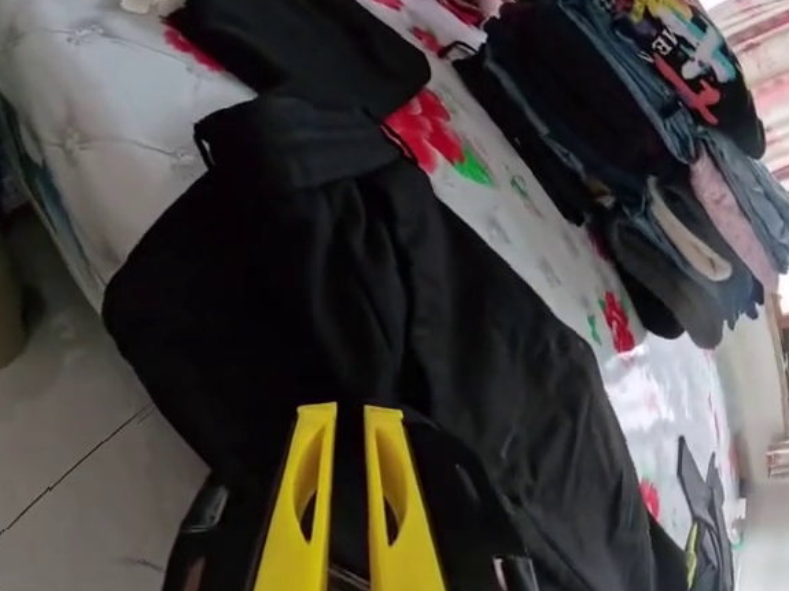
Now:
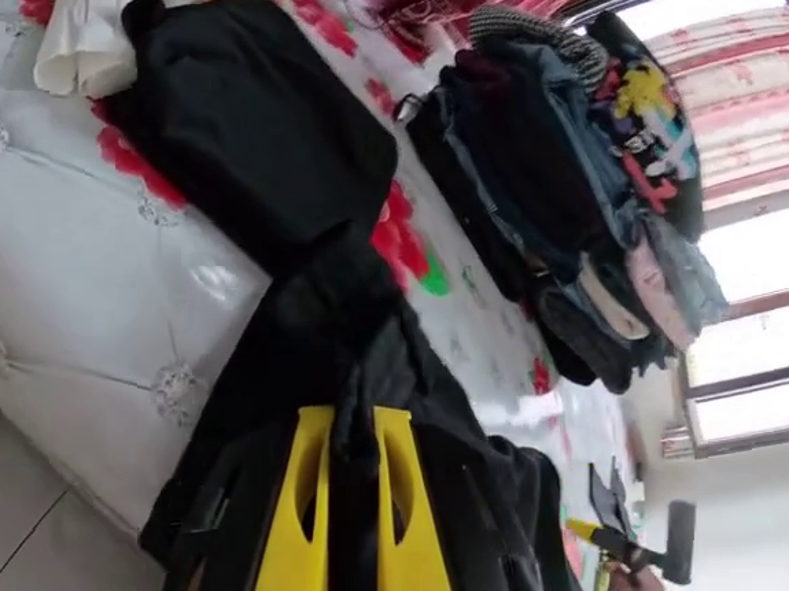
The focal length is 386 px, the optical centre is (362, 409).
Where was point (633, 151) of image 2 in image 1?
[662, 54]
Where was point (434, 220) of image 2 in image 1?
[477, 130]
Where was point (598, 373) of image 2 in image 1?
[685, 324]
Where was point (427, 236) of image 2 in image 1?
[466, 138]
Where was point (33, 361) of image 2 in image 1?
[94, 142]
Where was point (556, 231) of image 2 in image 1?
[608, 145]
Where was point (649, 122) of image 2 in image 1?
[668, 23]
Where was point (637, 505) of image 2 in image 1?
[736, 522]
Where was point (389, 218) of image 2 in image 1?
[420, 113]
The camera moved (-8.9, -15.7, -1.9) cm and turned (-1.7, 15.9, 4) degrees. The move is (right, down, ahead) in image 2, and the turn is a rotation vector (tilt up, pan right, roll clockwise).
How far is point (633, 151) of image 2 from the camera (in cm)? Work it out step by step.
In image 1: (662, 54)
Lens distortion: too large to triangulate
Estimated depth ≈ 37.1 cm
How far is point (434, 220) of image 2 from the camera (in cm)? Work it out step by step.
In image 1: (477, 130)
Lens distortion: too large to triangulate
Estimated depth ≈ 47.9 cm
